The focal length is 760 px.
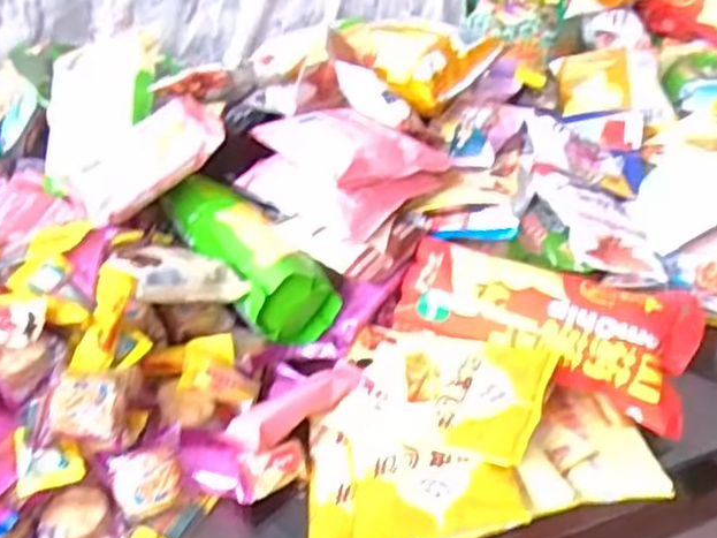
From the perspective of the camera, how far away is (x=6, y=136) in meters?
0.812

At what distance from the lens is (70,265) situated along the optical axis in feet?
1.657

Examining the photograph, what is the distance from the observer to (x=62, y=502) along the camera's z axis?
461 millimetres

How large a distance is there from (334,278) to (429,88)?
19.9 cm

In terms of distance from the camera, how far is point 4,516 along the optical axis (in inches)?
16.93

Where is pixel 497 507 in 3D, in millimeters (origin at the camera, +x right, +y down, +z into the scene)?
(85, 146, 460)

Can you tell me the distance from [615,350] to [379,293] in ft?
0.577

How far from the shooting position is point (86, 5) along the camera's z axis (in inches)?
38.57

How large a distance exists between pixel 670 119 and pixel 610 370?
0.373 metres

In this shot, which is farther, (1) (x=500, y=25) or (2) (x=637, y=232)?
(1) (x=500, y=25)

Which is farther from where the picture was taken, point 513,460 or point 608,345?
point 608,345

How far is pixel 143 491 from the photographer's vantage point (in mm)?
456

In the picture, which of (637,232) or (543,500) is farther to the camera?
(637,232)

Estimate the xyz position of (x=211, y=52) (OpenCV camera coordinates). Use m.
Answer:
(-0.207, -0.300, 1.068)

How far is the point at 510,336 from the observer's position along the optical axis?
552 millimetres

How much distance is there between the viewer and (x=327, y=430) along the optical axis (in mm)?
532

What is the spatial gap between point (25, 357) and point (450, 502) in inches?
10.96

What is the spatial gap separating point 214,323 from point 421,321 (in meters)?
0.158

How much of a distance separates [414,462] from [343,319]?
0.479 ft

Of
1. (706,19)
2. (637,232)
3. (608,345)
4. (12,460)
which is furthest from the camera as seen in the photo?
(706,19)

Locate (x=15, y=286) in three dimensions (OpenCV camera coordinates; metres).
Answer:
(-0.229, 0.011, 0.491)

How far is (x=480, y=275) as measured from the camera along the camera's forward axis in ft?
1.857

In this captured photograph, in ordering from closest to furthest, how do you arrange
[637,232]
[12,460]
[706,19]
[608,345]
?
1. [12,460]
2. [608,345]
3. [637,232]
4. [706,19]
